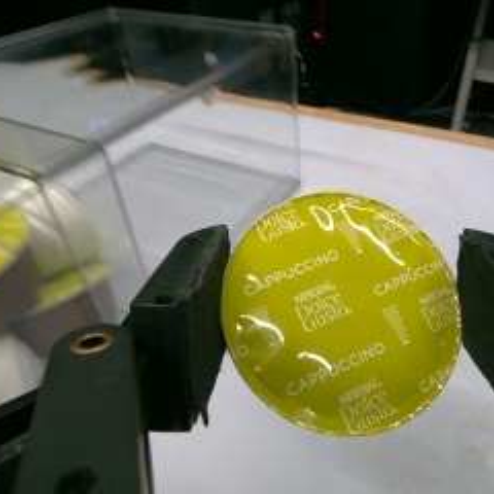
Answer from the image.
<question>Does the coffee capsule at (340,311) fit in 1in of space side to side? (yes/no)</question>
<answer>No</answer>
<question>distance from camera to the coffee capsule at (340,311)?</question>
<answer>3.4in</answer>
